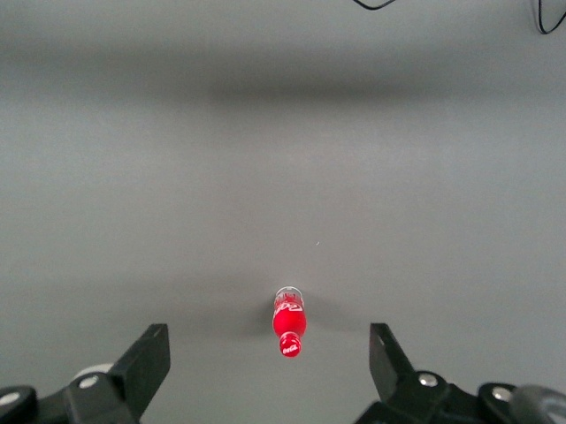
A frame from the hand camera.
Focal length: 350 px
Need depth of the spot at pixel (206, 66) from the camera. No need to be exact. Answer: 60 centimetres
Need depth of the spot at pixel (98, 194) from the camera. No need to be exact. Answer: 61 centimetres
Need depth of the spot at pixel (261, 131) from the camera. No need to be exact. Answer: 61 centimetres
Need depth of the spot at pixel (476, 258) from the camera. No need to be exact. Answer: 63 centimetres
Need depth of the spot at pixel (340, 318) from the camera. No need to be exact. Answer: 64 centimetres
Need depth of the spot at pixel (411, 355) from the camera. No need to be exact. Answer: 67 centimetres
